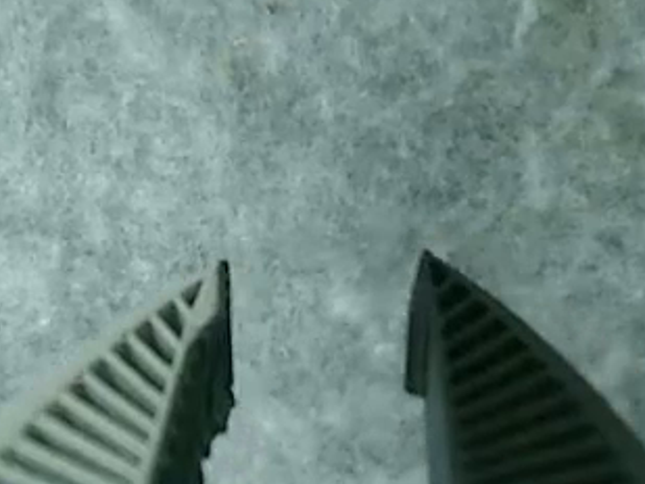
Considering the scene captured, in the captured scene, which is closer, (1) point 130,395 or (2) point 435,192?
(1) point 130,395

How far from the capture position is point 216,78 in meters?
0.165

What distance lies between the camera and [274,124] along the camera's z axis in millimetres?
166

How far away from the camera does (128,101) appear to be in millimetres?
166

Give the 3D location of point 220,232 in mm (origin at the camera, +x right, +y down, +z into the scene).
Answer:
(-18, -2, 168)

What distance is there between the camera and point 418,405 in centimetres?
17.0

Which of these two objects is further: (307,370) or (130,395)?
(307,370)

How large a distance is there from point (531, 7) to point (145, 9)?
2.67 inches

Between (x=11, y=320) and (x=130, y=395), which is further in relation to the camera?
(x=11, y=320)

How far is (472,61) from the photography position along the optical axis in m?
0.164

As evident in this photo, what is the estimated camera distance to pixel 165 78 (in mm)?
166

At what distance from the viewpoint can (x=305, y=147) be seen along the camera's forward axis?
0.166 meters

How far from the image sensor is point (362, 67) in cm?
16.4

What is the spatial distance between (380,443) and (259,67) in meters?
0.070

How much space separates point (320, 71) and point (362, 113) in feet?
0.034

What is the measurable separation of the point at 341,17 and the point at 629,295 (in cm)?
7.0

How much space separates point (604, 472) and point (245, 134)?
0.093 meters

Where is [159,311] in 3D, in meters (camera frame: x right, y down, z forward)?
(-0.020, 0.009, 0.117)

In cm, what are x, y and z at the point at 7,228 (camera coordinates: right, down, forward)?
(-5.6, -0.2, 16.9)

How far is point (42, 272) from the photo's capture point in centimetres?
17.0

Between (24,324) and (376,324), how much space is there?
63 mm
